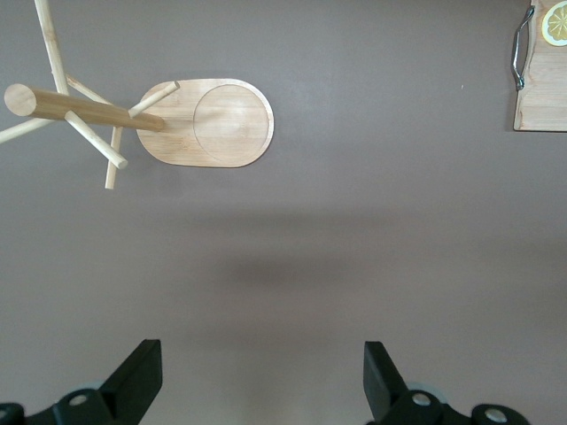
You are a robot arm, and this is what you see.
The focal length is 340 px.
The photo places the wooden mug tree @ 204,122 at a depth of 53.5 cm.
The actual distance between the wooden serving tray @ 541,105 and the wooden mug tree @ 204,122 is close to 51.7 cm.
